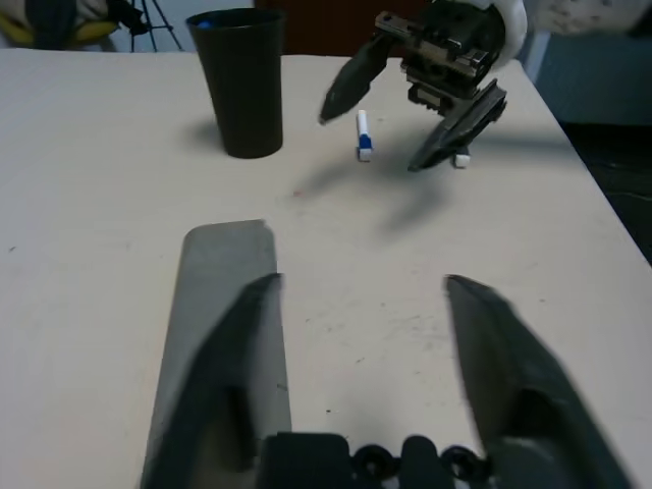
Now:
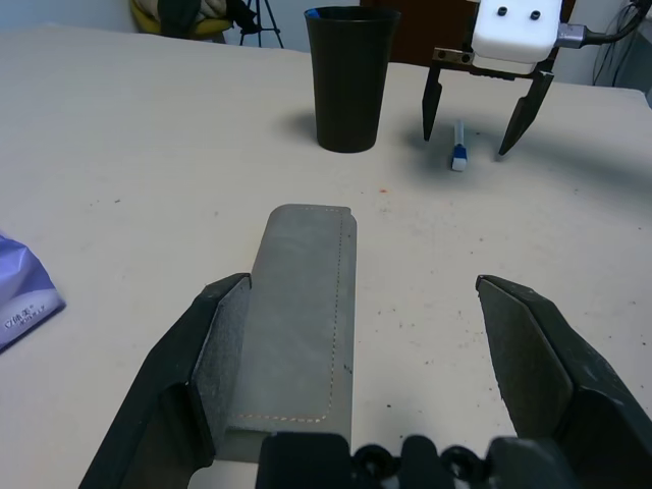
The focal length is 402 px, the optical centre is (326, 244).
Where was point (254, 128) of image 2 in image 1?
[155, 144]
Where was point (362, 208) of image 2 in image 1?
[278, 215]
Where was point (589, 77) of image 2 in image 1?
hidden
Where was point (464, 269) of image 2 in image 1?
[382, 260]
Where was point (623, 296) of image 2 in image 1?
[523, 261]
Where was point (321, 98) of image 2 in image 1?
[219, 107]
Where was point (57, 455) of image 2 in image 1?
out of view
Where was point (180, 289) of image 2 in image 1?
[99, 335]
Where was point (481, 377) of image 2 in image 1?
[410, 364]
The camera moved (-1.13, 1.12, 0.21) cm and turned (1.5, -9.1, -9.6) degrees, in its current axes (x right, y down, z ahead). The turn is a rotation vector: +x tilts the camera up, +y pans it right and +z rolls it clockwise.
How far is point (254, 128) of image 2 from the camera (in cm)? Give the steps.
In image 1: (155, 144)
Lens distortion: small
Without the rotation = (155, 144) rotated by (-1.5, 9.1, 9.6) degrees = (244, 139)
Shift in y = 139 - 128 = 11 px
Pixels from centre = 139 - 244 = -105 px
Depth = (focal length * move down - pixels from centre * move ahead) / shift = (402 * 1.12 - (-105) * 0.21) / 11 = (450.24 - (-22.05)) / 11 = 472.29 / 11 = 42.9 cm
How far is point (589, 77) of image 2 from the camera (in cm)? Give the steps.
In image 1: hidden, so can't triangulate
Depth by eye ≈ 169.2 cm
